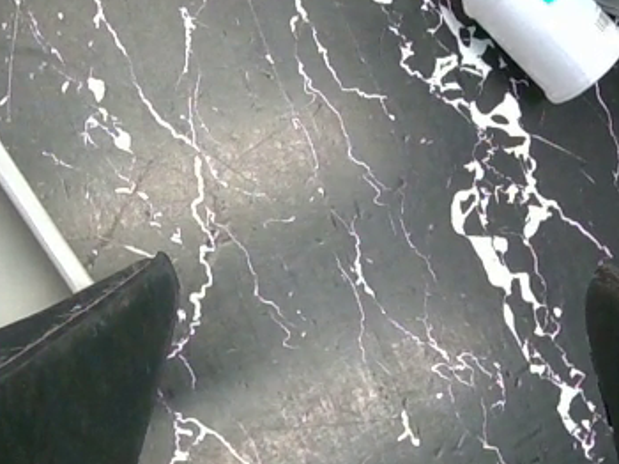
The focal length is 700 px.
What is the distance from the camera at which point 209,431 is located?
269 millimetres

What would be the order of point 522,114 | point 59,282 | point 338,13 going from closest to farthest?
point 59,282, point 338,13, point 522,114

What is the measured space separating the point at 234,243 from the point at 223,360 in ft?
0.147

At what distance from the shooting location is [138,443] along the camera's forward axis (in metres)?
0.137

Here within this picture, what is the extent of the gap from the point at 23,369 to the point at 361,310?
8.07 inches

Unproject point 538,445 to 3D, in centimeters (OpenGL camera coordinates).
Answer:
(10.3, -9.6, -30.8)

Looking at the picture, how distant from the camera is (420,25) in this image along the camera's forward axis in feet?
1.027

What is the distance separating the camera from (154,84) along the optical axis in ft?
0.905

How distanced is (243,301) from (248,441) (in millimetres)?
53

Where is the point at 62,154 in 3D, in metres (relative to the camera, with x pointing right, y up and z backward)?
(-0.090, 0.029, -0.264)

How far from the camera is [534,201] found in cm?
32.1

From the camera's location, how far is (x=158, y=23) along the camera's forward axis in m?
0.279

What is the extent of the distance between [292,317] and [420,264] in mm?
61

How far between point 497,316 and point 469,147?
0.078 meters

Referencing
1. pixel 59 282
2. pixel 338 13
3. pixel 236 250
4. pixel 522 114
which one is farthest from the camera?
pixel 522 114

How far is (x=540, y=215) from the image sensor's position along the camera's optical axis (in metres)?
0.321

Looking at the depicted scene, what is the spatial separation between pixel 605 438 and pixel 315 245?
6.59 inches

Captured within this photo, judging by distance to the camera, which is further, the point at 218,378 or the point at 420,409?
the point at 420,409

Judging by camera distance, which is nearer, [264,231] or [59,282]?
[59,282]

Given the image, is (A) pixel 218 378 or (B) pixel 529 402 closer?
(A) pixel 218 378

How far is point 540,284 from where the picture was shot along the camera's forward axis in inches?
12.48

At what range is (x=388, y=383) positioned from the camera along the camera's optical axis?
291 millimetres

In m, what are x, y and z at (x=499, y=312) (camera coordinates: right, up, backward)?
(0.086, -0.036, -0.309)
